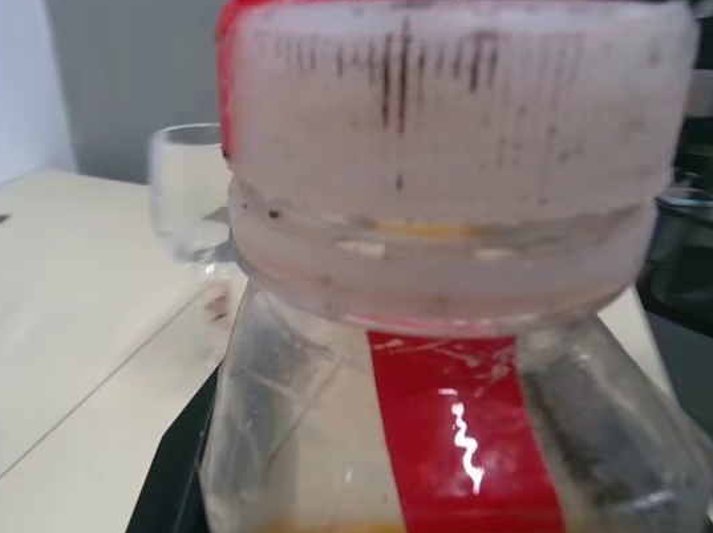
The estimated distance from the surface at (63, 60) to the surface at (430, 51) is 831 millimeters.
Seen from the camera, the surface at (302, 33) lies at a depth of 83 millimeters.
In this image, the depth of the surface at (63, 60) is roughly 739 millimeters.
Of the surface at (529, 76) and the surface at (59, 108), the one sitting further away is the surface at (59, 108).
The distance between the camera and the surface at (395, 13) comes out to 79 millimeters.
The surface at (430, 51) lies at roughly 79 millimeters from the camera.
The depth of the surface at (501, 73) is 81 millimeters.
